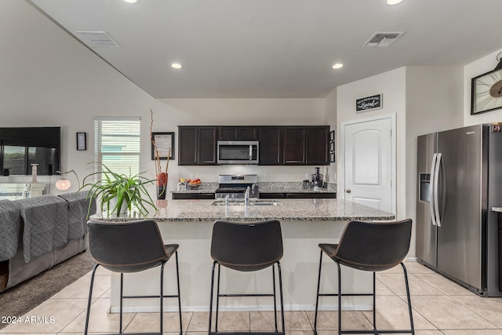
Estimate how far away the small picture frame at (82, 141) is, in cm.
490.6
